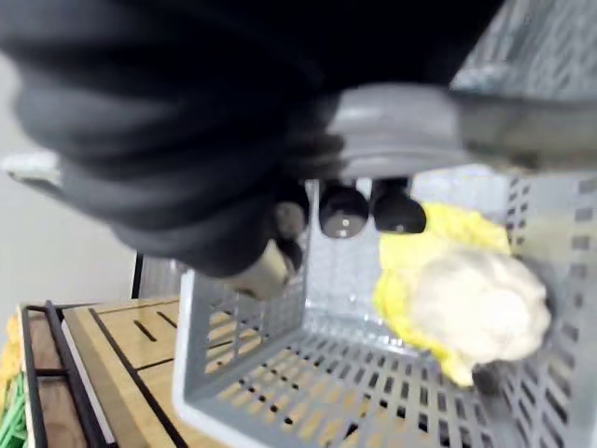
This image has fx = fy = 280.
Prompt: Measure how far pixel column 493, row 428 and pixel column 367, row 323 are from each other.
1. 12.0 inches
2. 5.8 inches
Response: 2

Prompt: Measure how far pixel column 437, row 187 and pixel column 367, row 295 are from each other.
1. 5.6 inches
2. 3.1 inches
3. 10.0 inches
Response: 1

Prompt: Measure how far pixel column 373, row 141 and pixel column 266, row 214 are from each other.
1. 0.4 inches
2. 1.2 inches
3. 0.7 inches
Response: 2

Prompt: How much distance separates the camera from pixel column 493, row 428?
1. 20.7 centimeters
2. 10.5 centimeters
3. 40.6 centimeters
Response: 1

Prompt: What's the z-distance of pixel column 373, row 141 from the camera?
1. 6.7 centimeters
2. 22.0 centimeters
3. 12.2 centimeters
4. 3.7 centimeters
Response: 1

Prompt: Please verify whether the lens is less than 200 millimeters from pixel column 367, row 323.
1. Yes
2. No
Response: 2

